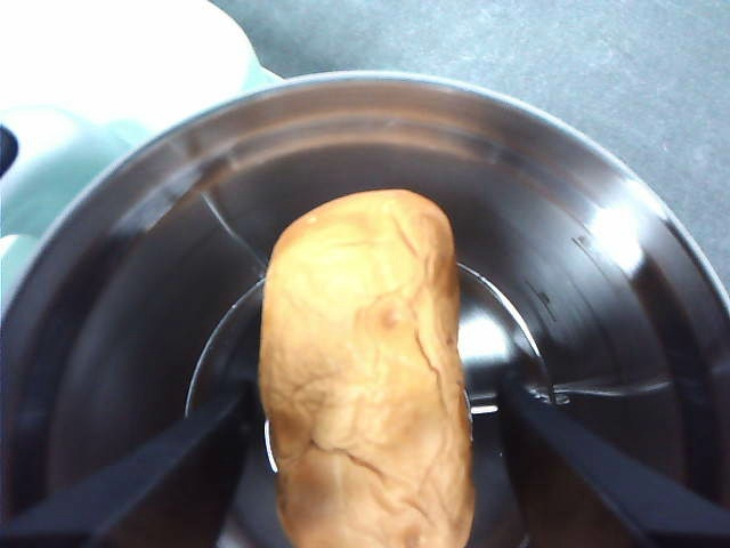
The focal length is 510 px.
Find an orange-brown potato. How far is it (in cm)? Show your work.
Pixel: (365, 365)
Opposite edges: (259, 381), (462, 365)
Size in the image = √((462 - 259)² + (381 - 365)²) = 204 px
Actual size ≈ 4.0 cm
Distance = focal length × actual size / size in the image = 510 × 4.0 / 204 = 10.0 cm
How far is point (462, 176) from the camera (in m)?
0.120
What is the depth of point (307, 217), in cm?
10.7
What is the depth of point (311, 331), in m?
0.098
